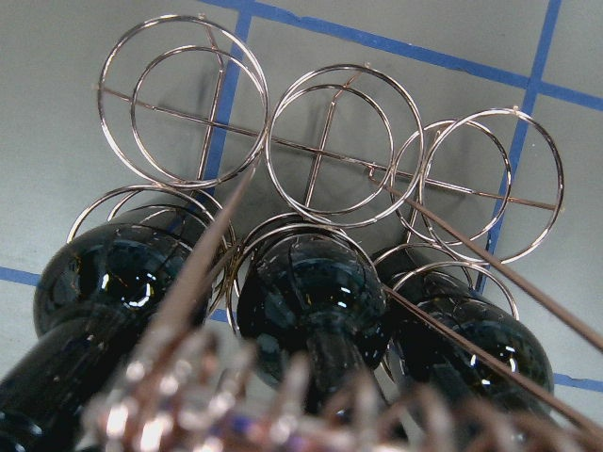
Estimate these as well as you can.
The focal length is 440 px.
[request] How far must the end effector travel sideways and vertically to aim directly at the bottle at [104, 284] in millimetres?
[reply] left by 89 mm, up by 34 mm
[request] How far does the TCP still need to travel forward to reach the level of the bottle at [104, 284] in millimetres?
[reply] ~13 mm
